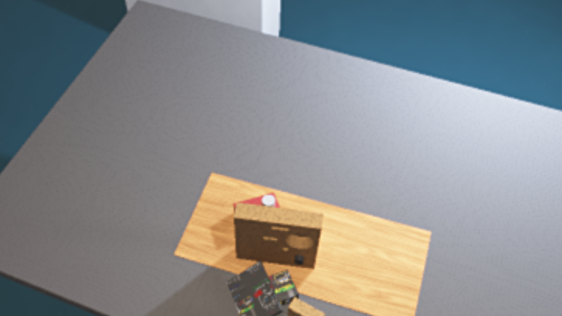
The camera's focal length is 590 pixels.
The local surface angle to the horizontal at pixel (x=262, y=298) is 29°.
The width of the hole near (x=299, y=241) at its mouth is 2 inches.
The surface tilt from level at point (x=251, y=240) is 90°.
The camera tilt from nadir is 38°.
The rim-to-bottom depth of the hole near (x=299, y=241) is 1 inch.
